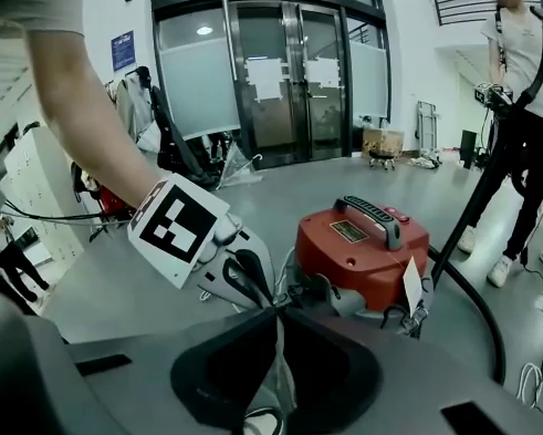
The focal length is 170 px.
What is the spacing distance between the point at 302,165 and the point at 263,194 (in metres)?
1.114

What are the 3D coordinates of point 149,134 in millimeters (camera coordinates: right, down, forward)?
(-1199, -824, 1372)

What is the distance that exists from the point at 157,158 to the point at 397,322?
78.72 inches

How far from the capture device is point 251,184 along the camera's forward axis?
1953mm

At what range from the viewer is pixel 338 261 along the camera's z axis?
0.695 ft

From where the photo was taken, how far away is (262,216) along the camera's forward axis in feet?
4.202

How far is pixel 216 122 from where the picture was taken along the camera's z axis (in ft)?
6.689

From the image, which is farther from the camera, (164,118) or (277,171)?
(277,171)

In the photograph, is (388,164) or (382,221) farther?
(388,164)

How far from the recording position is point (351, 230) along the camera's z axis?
261 millimetres

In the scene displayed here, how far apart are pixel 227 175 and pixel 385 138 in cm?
236.4

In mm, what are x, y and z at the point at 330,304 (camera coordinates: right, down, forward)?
(78, 116, 199)

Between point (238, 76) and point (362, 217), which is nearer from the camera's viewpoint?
point (362, 217)

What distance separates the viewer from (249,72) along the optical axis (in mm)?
1795

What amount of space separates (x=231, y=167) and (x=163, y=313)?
171.3 cm

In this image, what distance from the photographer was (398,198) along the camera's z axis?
1.247 m

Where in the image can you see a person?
(529,112)

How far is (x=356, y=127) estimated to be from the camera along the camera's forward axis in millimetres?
2453
